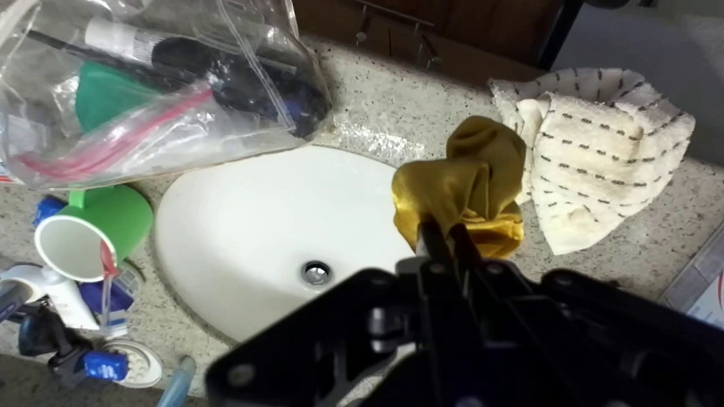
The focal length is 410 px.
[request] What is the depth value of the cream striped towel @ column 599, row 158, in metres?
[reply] Approximately 0.38 m.
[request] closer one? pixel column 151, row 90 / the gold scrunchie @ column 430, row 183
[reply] The gold scrunchie @ column 430, row 183, I think.
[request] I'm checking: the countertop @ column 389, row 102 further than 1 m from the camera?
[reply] Nope
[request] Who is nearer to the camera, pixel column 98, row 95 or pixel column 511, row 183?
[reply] Pixel column 511, row 183, it seems.
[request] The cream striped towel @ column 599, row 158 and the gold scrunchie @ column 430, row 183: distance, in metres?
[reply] My estimate is 0.29 m.
